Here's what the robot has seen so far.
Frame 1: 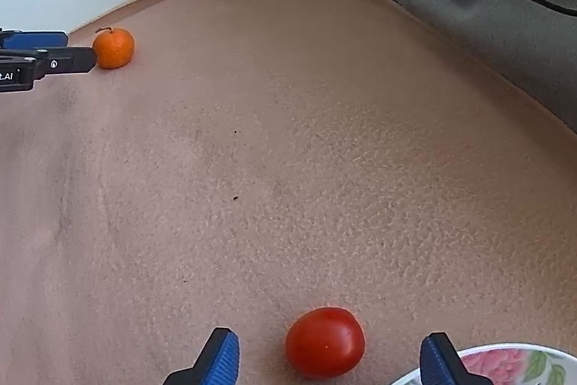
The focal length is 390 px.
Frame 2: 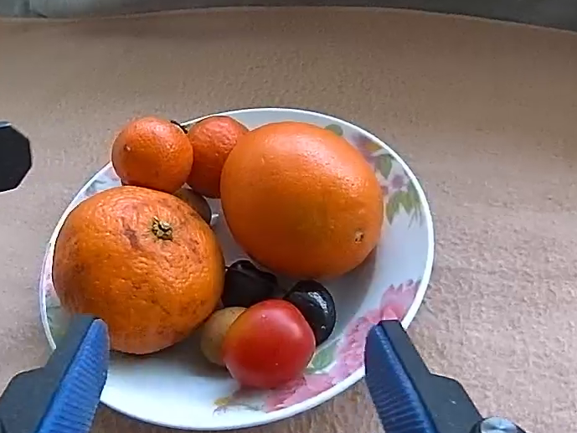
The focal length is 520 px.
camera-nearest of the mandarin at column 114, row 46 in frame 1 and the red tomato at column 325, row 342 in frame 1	The red tomato.
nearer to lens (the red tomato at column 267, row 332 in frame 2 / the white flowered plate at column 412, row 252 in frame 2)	The red tomato.
